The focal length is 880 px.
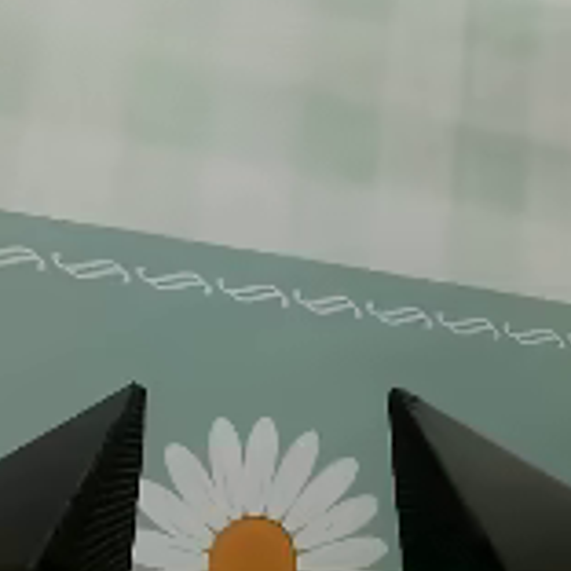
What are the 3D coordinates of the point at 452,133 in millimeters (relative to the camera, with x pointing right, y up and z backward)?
(79, 72, -419)

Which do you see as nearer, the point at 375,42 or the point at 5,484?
the point at 5,484

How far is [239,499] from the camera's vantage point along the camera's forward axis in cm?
36.6

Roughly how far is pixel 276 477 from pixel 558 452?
0.449 feet

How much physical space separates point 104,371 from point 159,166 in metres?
0.091

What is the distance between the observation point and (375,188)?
40.4cm

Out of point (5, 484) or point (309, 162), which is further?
point (309, 162)

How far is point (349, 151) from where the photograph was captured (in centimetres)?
40.3

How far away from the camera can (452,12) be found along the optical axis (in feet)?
1.405

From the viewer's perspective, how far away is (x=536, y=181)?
42.7 cm

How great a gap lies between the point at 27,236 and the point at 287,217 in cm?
11.1

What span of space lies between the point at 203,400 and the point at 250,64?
15.2 centimetres

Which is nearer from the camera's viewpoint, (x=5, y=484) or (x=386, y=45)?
(x=5, y=484)

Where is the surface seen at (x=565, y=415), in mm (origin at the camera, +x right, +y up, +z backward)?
(132, -61, -415)

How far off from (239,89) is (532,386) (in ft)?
0.632

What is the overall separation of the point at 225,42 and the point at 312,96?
1.83 inches

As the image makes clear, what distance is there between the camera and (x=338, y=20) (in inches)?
16.18

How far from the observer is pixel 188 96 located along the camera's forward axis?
38.6cm

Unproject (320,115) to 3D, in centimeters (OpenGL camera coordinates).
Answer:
(1.6, 7.8, -40.2)

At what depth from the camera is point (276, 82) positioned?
398 millimetres

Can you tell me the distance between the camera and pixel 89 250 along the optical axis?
14.37 inches
